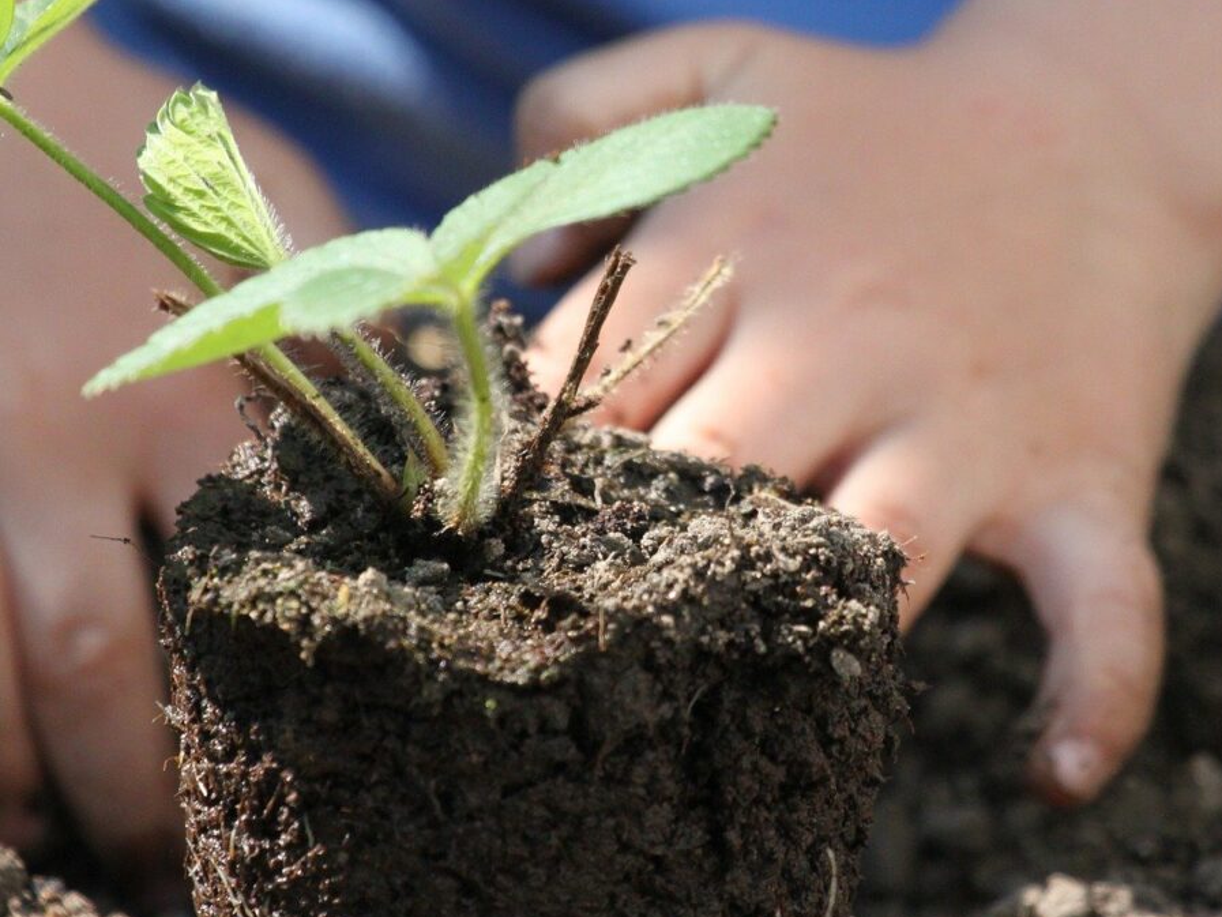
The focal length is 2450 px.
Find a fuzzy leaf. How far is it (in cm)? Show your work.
Position in the image: (289, 303)
Opposite edges: (82, 389), (428, 252)
Apparent size = √((428 − 82)² + (389 − 252)²) = 372 px
Real size ≈ 3.4 cm
Depth = focal length × real size / apparent size = 2450 × 3.4 / 372 = 22.4 cm
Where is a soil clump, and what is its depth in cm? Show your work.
Position in the image: (523, 777)
Opposite edges: (183, 799), (886, 748)
Apparent size = √((886 − 183)² + (799 − 748)²) = 705 px
Real size ≈ 7.5 cm
Depth = focal length × real size / apparent size = 2450 × 7.5 / 705 = 26.1 cm
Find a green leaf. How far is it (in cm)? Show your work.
Position in the image: (596, 184)
Opposite edges: (433, 248), (771, 111)
Apparent size = √((771 − 433)² + (248 − 111)²) = 365 px
Real size ≈ 3.5 cm
Depth = focal length × real size / apparent size = 2450 × 3.5 / 365 = 23.5 cm
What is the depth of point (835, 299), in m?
0.396
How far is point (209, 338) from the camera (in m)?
0.226
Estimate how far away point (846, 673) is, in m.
0.262
